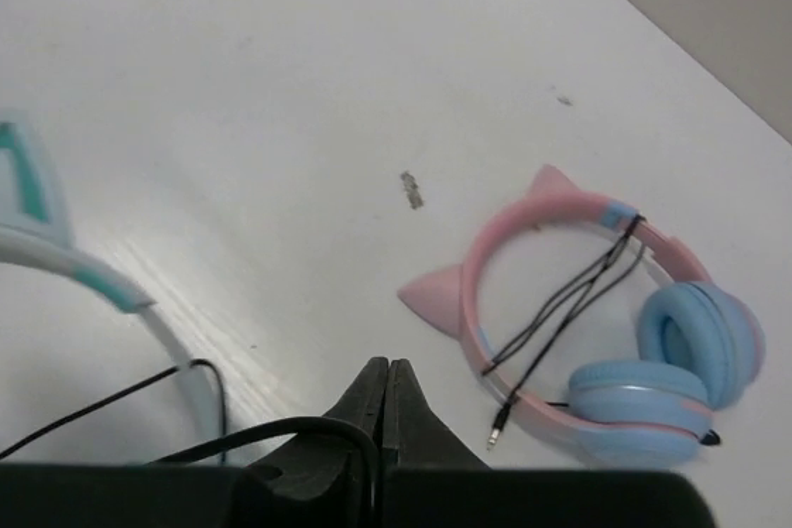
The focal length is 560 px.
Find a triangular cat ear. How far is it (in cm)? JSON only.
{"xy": [434, 295], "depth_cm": 37.8}
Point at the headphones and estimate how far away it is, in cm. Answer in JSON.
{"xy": [641, 412], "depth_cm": 32.2}
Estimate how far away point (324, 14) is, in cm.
44.8
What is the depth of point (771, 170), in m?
0.496
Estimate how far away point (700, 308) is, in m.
0.354
